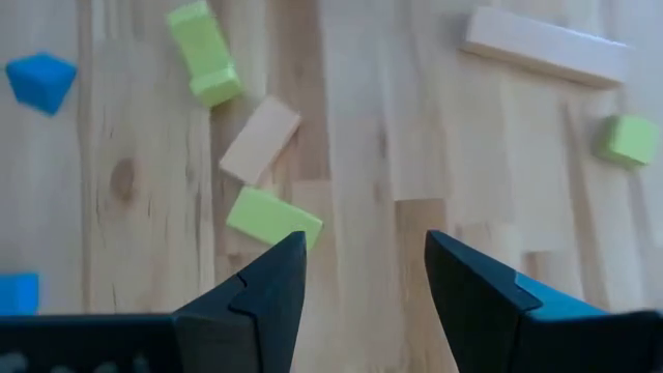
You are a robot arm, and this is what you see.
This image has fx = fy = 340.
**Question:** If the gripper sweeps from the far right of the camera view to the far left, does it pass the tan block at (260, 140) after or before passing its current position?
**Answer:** after

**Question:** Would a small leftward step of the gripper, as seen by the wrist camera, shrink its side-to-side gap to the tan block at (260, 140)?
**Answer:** yes

